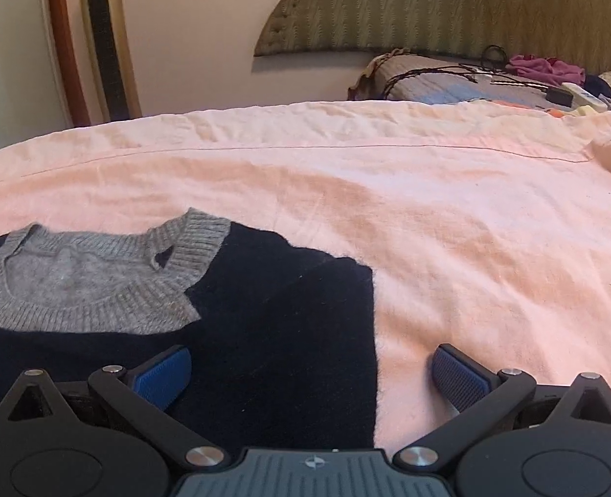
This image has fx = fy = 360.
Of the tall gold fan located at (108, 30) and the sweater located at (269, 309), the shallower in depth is the sweater.
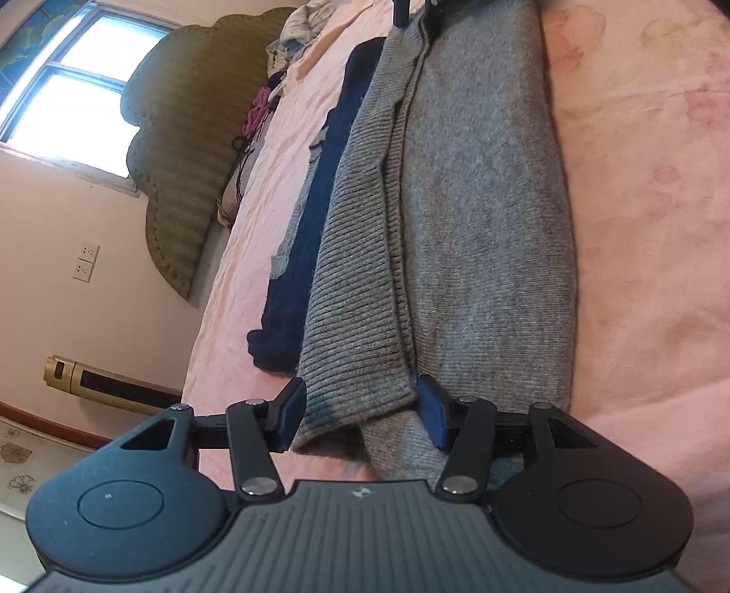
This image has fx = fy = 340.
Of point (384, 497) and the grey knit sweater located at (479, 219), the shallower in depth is point (384, 497).
